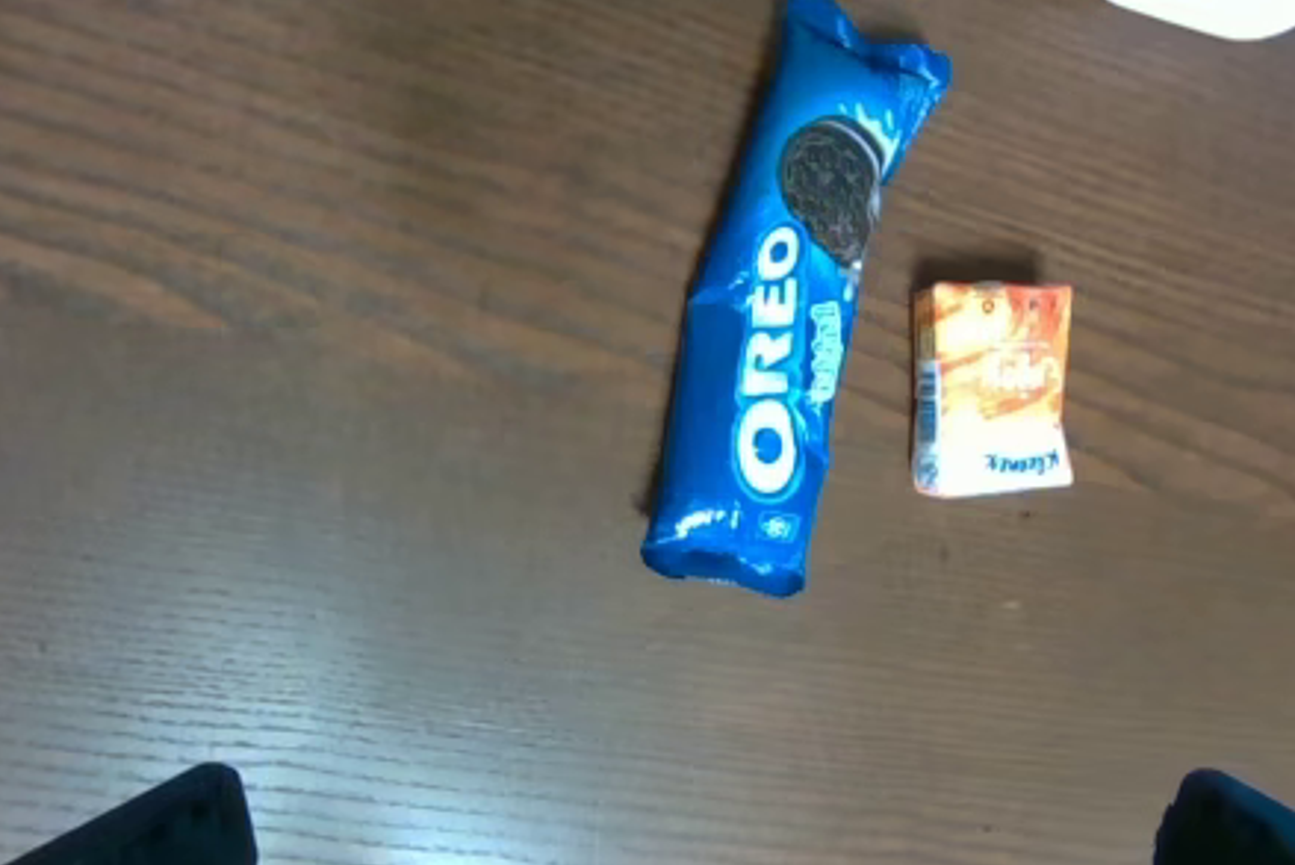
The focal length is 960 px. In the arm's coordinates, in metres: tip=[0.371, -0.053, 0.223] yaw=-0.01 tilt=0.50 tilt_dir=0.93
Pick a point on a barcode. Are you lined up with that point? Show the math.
Barcode: at (924, 367)
Spot straight below the gripper: (479, 544)
Gap right in the picture ~ 0.151 m
Gap up in the picture ~ 0.062 m
Picture right, in the arm's axes = (cos(yaw), sin(yaw)) = (cos(-0.01), sin(-0.01)) = (1.000, -0.010)
Picture up, in the arm's axes = (-sin(yaw), cos(yaw)) = (0.010, 1.000)
Move = gap right * picture right + gap up * picture up = 0.151 * (1.000, -0.010) + 0.062 * (0.010, 1.000) = (0.152, 0.060) m
Target = tip + move = (0.371, -0.053) + (0.152, 0.060) = (0.523, 0.007) m
Length of the move = sqrt(0.152**2 + 0.060**2) = 0.163 m
Lined up (within 0.02 m)? 0.163 >= 0.02, so no
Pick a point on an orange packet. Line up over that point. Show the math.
Orange packet: at (992, 323)
Spot straight below the gripper: (479, 544)
Gap right in the picture ~ 0.170 m
Gap up in the picture ~ 0.077 m
Picture right, in the arm's axes = (cos(yaw), sin(yaw)) = (cos(-0.01), sin(-0.01)) = (1.000, -0.010)
Picture up, in the arm's axes = (-sin(yaw), cos(yaw)) = (0.010, 1.000)
Move = gap right * picture right + gap up * picture up = 0.170 * (1.000, -0.010) + 0.077 * (0.010, 1.000) = (0.171, 0.075) m
Target = tip + move = (0.371, -0.053) + (0.171, 0.075) = (0.542, 0.022) m
Length of the move = sqrt(0.171**2 + 0.075**2) = 0.187 m
Lined up before the move (within 0.02 m)? 0.187 >= 0.02, so no
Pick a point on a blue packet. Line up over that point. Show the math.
Blue packet: at (853, 95)
Spot straight below the gripper: (479, 544)
Gap right in the picture ~ 0.116 m
Gap up in the picture ~ 0.147 m
Picture right, in the arm's axes = (cos(yaw), sin(yaw)) = (cos(-0.01), sin(-0.01)) = (1.000, -0.010)
Picture up, in the arm's axes = (-sin(yaw), cos(yaw)) = (0.010, 1.000)
Move = gap right * picture right + gap up * picture up = 0.116 * (1.000, -0.010) + 0.147 * (0.010, 1.000) = (0.117, 0.146) m
Target = tip + move = (0.371, -0.053) + (0.117, 0.146) = (0.488, 0.093) m
Length of the move = sqrt(0.117**2 + 0.146**2) = 0.187 m
Lined up before the move (within 0.02 m)? 0.187 >= 0.02, so no
